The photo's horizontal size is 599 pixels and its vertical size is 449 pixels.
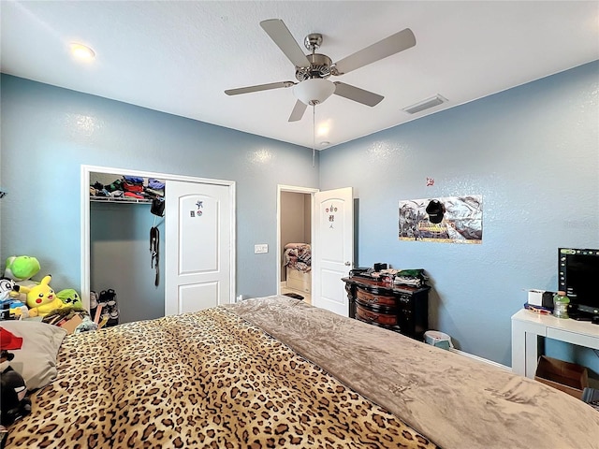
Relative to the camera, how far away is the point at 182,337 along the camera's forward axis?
1553mm

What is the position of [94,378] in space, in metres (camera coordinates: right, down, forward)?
(-0.90, 0.67, 1.12)

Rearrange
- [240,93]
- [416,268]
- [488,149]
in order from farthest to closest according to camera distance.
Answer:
1. [416,268]
2. [488,149]
3. [240,93]

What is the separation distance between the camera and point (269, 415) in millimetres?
911

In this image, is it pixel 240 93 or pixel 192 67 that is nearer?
pixel 240 93

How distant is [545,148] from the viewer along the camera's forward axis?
2307 mm

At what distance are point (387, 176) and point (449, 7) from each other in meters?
2.09

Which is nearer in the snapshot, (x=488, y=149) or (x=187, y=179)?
(x=488, y=149)

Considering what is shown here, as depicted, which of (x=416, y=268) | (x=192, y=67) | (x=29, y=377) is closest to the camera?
(x=29, y=377)

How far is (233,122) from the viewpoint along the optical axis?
330 centimetres

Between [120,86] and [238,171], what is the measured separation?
5.10 feet

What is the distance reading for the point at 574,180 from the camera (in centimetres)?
217

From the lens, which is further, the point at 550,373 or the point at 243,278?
the point at 243,278

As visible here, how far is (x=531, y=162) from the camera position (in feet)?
7.80

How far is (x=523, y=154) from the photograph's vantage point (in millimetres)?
2422

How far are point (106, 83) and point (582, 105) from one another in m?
4.18

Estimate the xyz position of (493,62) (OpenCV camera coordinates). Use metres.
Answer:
(1.57, -1.32, 2.08)

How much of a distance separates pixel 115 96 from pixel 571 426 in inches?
154

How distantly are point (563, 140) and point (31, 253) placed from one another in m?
4.83

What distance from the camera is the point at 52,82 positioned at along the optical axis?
2.39m

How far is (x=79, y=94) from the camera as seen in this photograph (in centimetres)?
256

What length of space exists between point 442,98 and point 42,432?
3.56 meters

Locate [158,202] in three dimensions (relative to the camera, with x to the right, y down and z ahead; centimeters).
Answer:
(-196, -31, 356)
